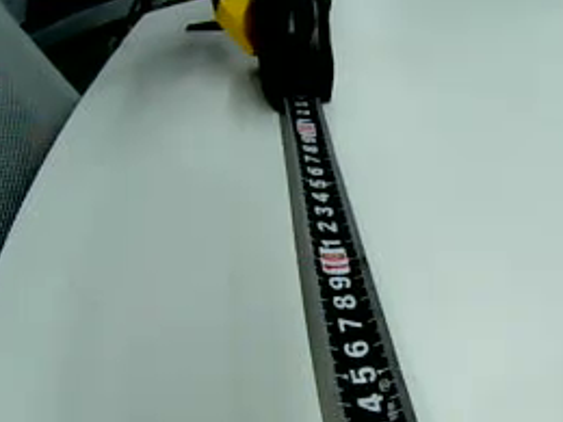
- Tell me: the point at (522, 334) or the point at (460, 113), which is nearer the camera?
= point at (522, 334)
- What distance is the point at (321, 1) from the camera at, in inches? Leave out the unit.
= 10.7
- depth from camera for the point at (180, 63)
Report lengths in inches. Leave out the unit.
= 15.6
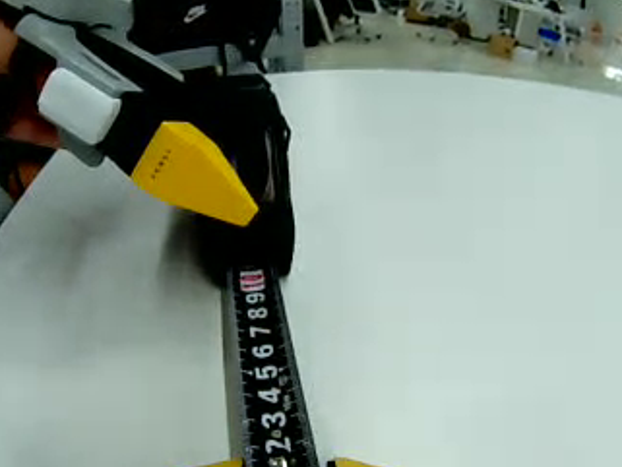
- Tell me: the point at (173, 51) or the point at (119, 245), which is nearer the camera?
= point at (119, 245)
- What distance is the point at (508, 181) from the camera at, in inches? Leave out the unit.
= 11.5
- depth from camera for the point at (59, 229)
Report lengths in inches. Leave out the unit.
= 10.0
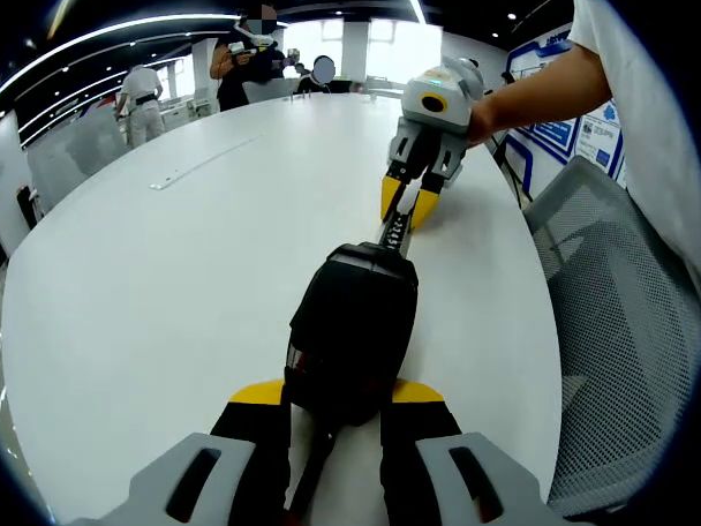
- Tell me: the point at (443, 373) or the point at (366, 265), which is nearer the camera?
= point at (366, 265)
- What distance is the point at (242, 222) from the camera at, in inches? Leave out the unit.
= 9.9
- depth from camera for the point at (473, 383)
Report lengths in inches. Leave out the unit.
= 5.5
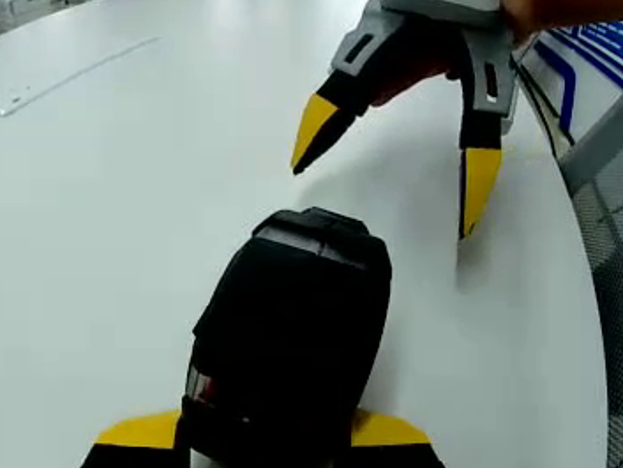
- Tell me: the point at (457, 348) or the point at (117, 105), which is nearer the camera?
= point at (457, 348)
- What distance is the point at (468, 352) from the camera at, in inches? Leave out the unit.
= 6.8
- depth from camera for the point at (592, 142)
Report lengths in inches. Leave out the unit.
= 12.4
